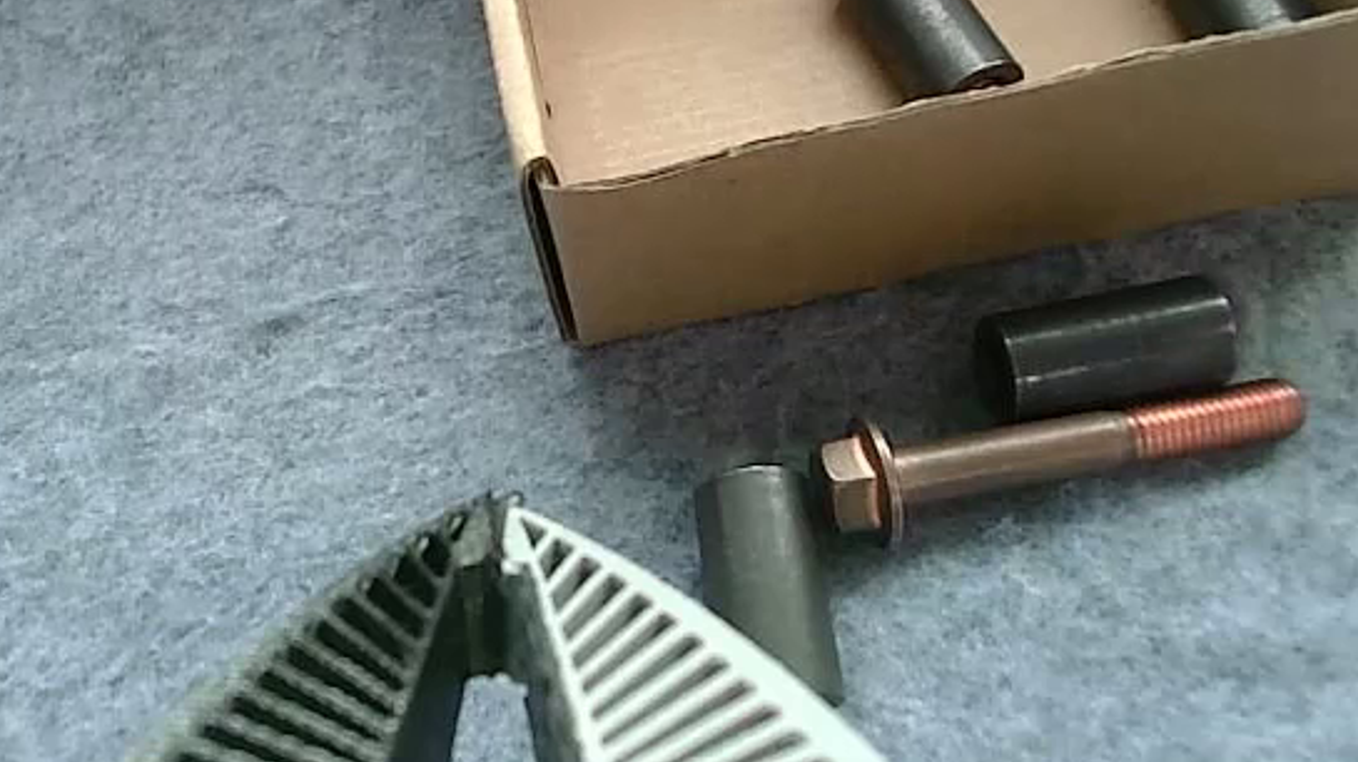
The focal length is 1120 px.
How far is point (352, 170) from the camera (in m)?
0.231
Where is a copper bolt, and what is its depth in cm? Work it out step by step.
Location: (875, 481)
Edges: (825, 487), (1237, 446)
Apparent size = sqrt((1237 - 825)^2 + (487 - 446)^2) = 414 px
Physical size: about 6.5 cm
Depth = focal length * physical size / apparent size = 1120 * 6.5 / 414 = 17.6 cm
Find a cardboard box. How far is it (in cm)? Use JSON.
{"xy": [721, 158], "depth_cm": 15.8}
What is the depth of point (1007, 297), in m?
0.194
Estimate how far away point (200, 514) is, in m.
0.199
